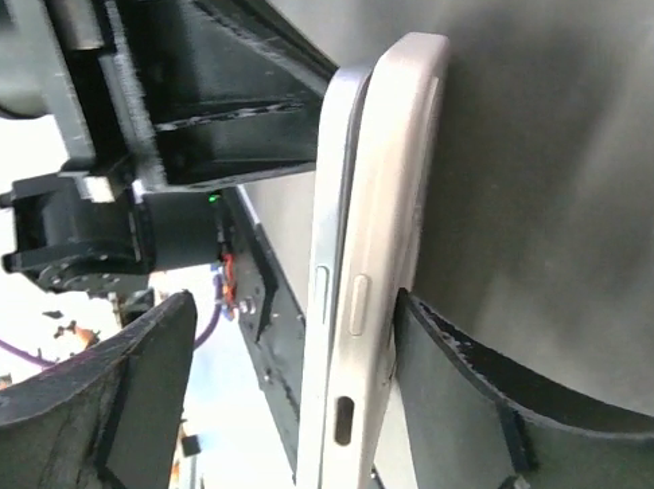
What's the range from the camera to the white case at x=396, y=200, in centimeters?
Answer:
12.0 cm
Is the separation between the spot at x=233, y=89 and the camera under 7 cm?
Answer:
no
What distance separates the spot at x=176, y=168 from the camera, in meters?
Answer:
0.176 m
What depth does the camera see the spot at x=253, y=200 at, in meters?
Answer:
0.377 m
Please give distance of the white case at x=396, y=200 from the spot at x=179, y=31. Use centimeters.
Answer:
8.8 cm
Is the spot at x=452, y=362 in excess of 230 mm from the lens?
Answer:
no
